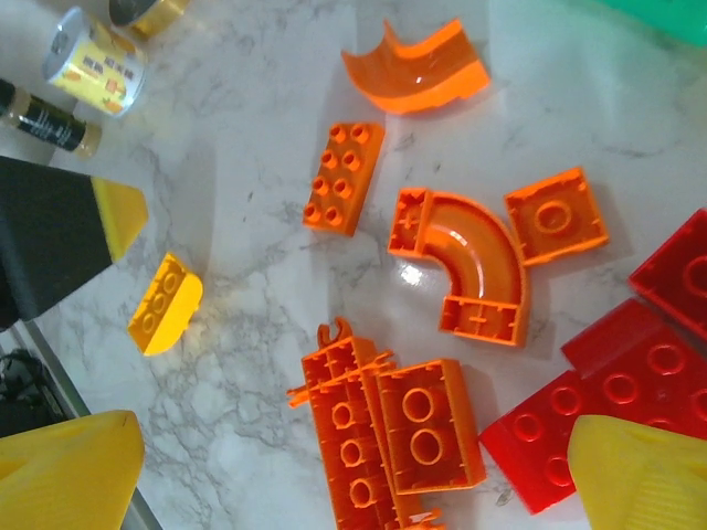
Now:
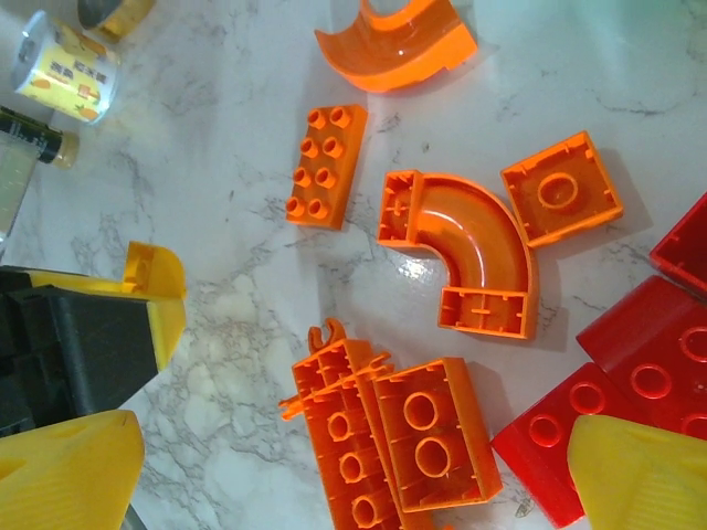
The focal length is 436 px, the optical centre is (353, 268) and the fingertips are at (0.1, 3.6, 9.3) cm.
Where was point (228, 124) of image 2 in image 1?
[250, 129]
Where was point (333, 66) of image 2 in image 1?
[356, 85]
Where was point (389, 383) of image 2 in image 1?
[391, 379]
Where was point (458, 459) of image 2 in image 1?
[449, 450]
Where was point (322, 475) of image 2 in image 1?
[323, 458]
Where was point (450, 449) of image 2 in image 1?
[442, 441]
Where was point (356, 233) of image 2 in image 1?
[367, 241]
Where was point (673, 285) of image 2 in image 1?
[646, 307]
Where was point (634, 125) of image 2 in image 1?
[624, 164]
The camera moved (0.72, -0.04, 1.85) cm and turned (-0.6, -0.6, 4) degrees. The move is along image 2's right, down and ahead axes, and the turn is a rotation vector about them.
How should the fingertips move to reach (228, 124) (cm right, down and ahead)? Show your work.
Match in image 1: (250, 129)
Lens distortion: small
Corrected for the turn = (250, 129) rotated by (0.6, 0.6, -4) degrees = (245, 132)
Shift in x = 245 - 228 = 17 px
Pixels from centre = 245 - 353 = -108 px
Depth = (focal length * move right - pixels from centre * move ahead) / shift = (436 * 0.72 - (-108) * 1.85) / 17 = (313.92 - (-199.8)) / 17 = 513.72 / 17 = 30.2 cm
Right of the camera = (x - centre x) * depth / focal length = (228 - 353) * 30.2 / 436 = -8.7 cm
Down from the camera = (y - centre y) * depth / focal length = (124 - 268) * 30.2 / 436 = -10.0 cm
From the fingertips = (right, down, depth) - fingertips = (-8.7, -10.0, 30.2) - (0.1, 3.6, 9.3) = (-8.8, -13.6, 20.9) cm
Between the fingers? no
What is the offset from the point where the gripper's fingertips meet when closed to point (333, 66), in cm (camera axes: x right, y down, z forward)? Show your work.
Match in image 1: (356, 85)
Lens distortion: small
Corrected for the turn = (356, 85) rotated by (0.6, 0.6, -4) degrees = (348, 80)
Shift in x = 348 - 333 = 15 px
Pixels from centre = 348 - 353 = -5 px
Depth = (focal length * move right - pixels from centre * move ahead) / shift = (436 * 0.72 - (-5) * 1.85) / 15 = (313.92 - (-9.25)) / 15 = 323.17 / 15 = 21.5 cm
Right of the camera = (x - centre x) * depth / focal length = (333 - 353) * 21.5 / 436 = -1.0 cm
Down from the camera = (y - centre y) * depth / focal length = (66 - 268) * 21.5 / 436 = -10.0 cm
From the fingertips = (right, down, depth) - fingertips = (-1.0, -10.0, 21.5) - (0.1, 3.6, 9.3) = (-1.1, -13.6, 12.2) cm
Between the fingers? no
